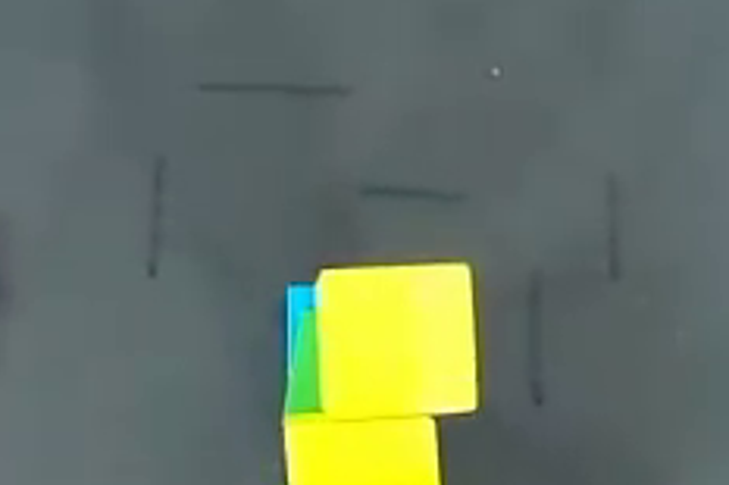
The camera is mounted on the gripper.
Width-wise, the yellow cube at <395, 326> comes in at 3.0 cm.
